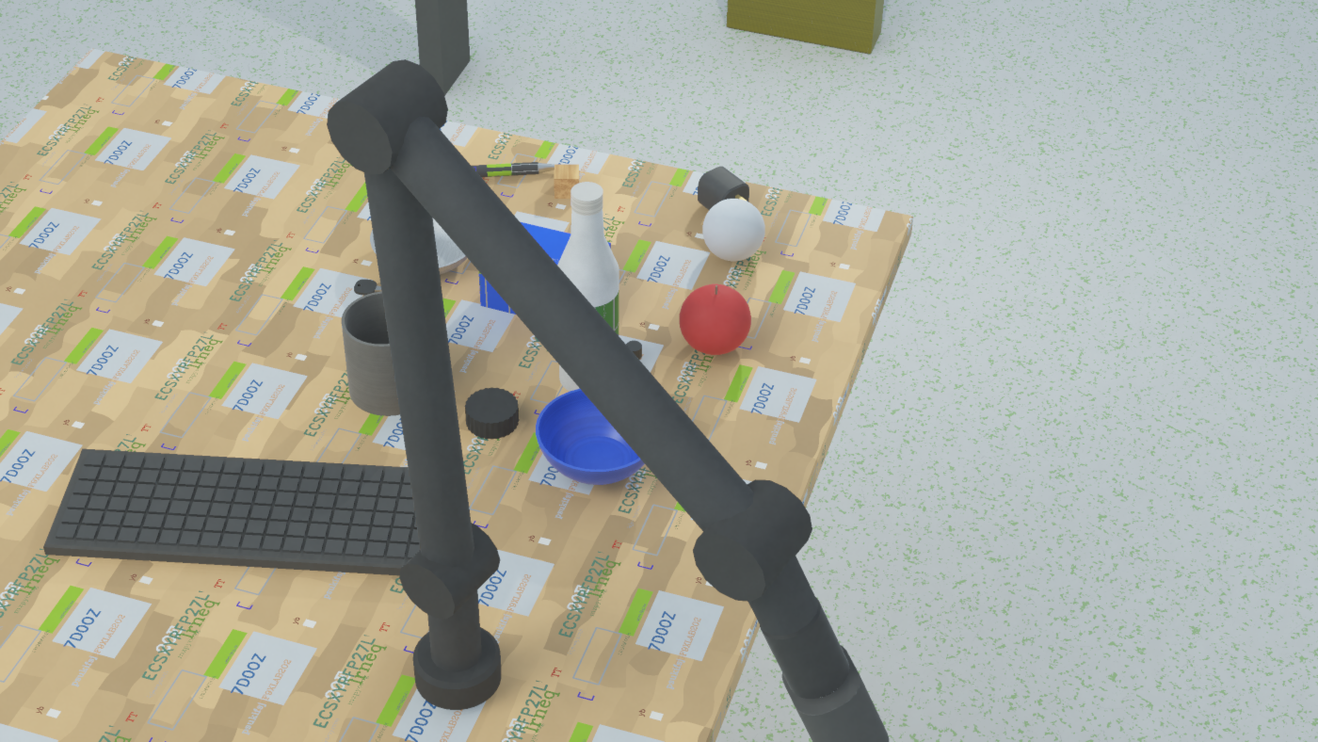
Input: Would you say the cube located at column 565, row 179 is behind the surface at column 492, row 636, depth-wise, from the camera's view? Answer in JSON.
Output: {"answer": true}
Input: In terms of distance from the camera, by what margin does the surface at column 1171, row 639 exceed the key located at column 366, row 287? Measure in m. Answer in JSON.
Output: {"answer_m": 0.50}
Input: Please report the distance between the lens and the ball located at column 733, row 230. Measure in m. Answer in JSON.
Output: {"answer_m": 2.20}
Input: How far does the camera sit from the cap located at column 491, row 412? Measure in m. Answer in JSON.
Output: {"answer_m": 2.03}
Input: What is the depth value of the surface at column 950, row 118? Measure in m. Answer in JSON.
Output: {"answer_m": 3.58}
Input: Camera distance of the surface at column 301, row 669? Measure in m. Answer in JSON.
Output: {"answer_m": 1.82}
